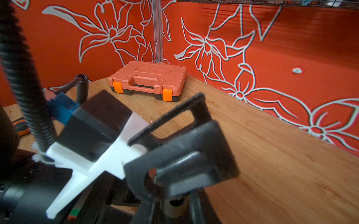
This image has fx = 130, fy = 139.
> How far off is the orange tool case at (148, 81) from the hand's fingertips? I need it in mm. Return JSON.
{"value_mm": 410}
